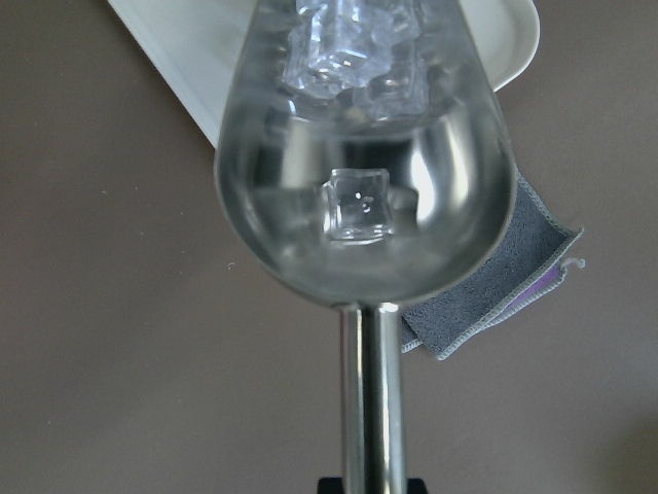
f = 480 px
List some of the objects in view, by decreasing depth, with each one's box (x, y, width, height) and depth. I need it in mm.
- gray cloth: [402, 174, 182, 185], 326 mm
- white tray: [108, 0, 432, 145], 305 mm

